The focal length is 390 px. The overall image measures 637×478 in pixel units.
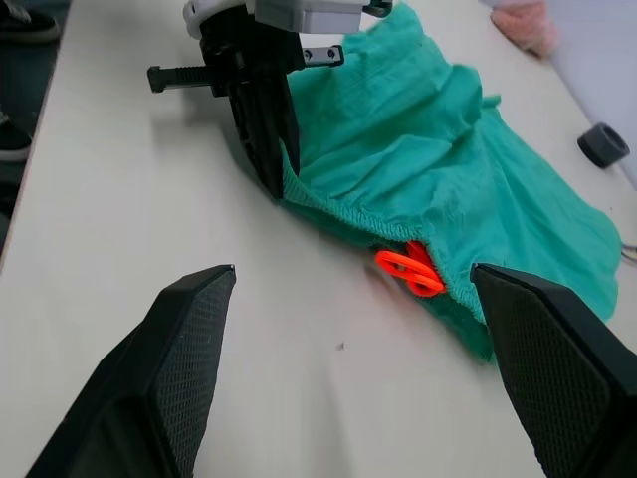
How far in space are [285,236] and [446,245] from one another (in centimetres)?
11.3

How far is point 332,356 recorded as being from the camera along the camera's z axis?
0.695ft

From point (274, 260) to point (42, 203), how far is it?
11.8cm

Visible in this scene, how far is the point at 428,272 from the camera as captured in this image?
0.788 ft

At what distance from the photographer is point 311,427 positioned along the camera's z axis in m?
0.186

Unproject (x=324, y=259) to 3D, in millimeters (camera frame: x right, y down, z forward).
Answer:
(6, 13, 241)

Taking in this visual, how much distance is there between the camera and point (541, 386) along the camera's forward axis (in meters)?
0.071

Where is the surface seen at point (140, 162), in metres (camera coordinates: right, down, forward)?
(-0.097, -0.042, 0.217)

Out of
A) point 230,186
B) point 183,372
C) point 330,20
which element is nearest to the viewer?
point 183,372

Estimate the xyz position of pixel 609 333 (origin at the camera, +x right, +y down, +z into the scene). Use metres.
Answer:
(0.049, 0.016, 0.064)

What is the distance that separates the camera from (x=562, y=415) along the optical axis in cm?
6.6

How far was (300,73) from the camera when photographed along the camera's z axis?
0.256 meters

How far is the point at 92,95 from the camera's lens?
225 mm

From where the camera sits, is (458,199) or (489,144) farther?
(489,144)

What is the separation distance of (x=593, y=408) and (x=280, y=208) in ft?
0.659

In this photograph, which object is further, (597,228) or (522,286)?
(597,228)

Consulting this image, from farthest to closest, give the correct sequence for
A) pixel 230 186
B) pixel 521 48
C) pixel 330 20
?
1. pixel 521 48
2. pixel 230 186
3. pixel 330 20

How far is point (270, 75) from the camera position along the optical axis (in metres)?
0.228

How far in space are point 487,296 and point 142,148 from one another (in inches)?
7.87

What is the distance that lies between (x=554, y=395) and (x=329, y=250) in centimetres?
18.2

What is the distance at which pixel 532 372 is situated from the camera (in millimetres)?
74

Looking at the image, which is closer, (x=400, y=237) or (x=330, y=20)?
(x=330, y=20)

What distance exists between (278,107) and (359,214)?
0.082 meters
